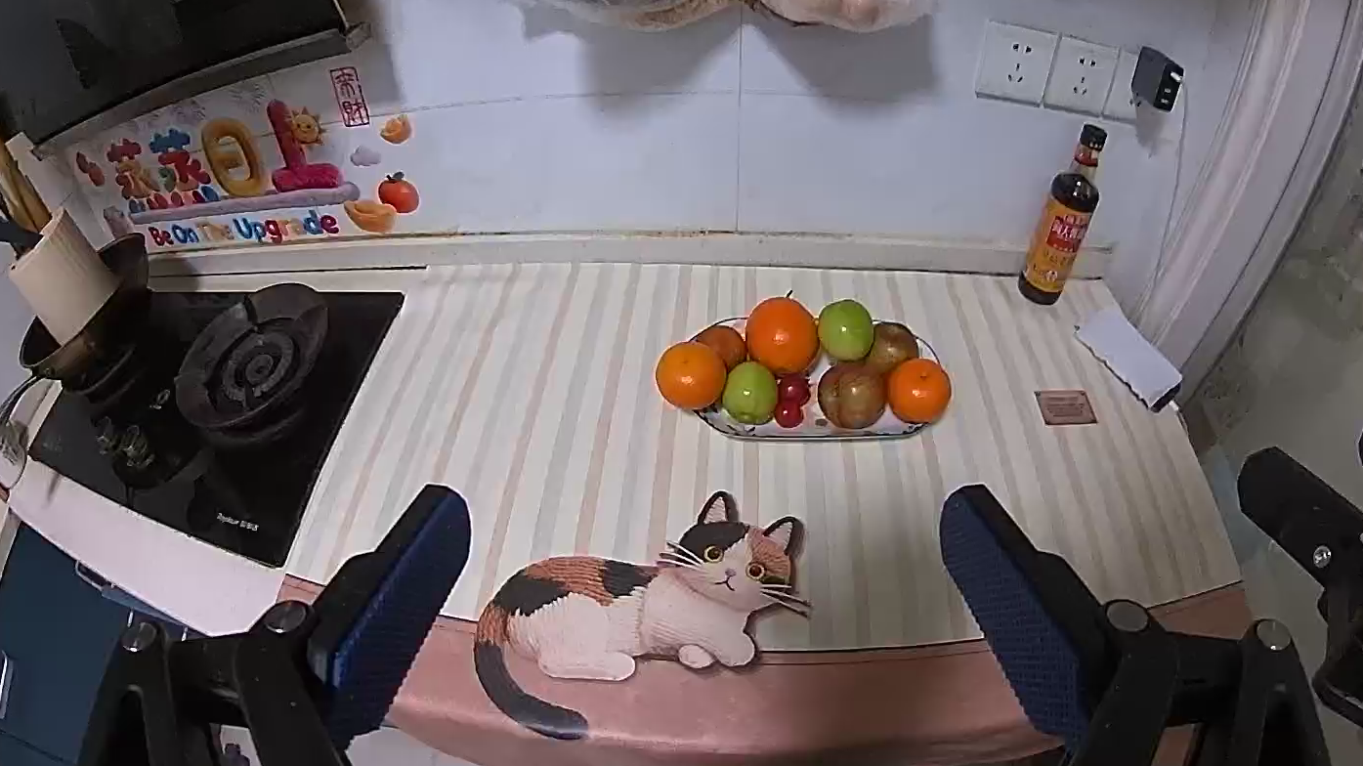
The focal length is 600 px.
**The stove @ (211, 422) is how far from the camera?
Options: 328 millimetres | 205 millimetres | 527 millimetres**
527 millimetres

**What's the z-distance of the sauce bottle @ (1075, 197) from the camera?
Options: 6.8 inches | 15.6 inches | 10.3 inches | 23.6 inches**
23.6 inches

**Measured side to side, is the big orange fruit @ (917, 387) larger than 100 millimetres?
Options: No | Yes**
No

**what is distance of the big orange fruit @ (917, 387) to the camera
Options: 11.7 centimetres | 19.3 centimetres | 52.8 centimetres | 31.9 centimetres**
52.8 centimetres

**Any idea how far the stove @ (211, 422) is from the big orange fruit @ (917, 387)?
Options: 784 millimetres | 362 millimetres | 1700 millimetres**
784 millimetres

